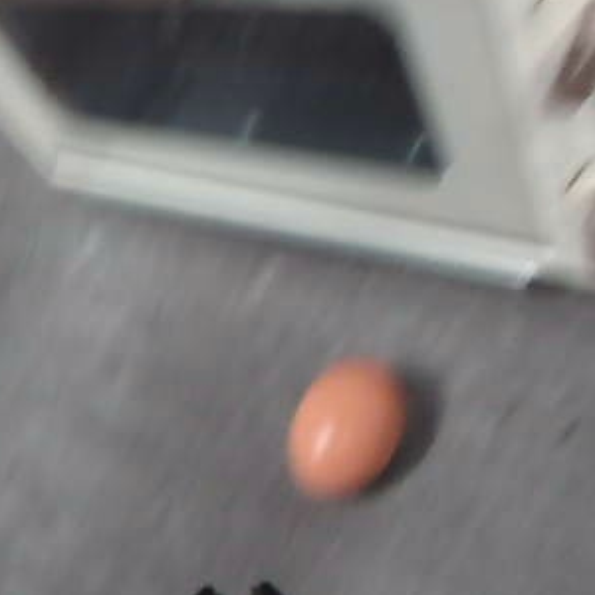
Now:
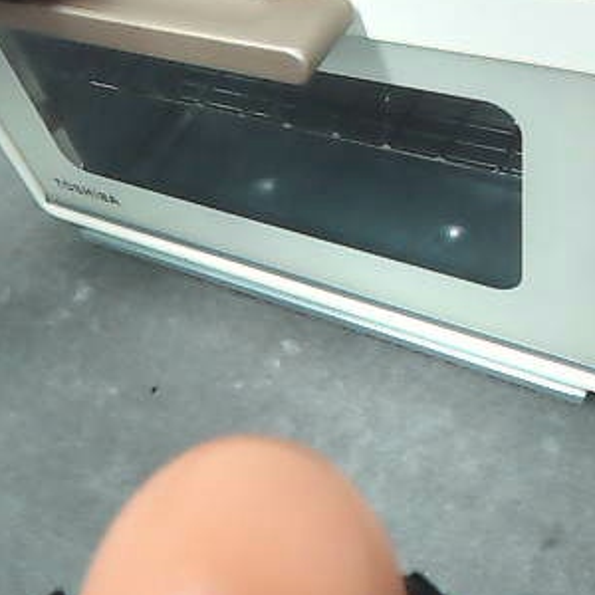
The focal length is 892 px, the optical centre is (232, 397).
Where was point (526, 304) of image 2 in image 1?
[459, 189]
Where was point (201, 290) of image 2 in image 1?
[195, 228]
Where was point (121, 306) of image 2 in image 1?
[126, 251]
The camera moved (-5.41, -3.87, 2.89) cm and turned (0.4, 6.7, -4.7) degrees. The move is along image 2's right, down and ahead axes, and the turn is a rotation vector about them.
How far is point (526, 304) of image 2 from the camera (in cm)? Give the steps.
Same point in image 1: (459, 189)
Lens distortion: small
Corrected for the turn = (459, 189) rotated by (-0.4, -6.7, 4.7) degrees = (366, 215)
Shift in x = 366 - 526 = -160 px
Pixels from centre = 366 - 232 = 134 px
Depth = (focal length × move right - pixels from centre × move ahead) / shift = (892 × (-5.41) - 134 × 2.89) / (-160) = (-4825.72 - 387.26) / (-160) = -5212.98 / (-160) = 32.6 cm
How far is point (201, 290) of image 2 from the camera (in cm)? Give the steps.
Same point in image 1: (195, 228)
Lens distortion: small
Corrected for the turn = (195, 228) rotated by (-0.4, -6.7, 4.7) degrees = (104, 226)
Shift in x = 104 - 201 = -97 px
Pixels from centre = 104 - 232 = -128 px
Depth = (focal length × move right - pixels from centre × move ahead) / shift = (892 × (-5.41) - (-128) × 2.89) / (-97) = (-4825.72 - (-369.92)) / (-97) = -4455.8 / (-97) = 45.9 cm
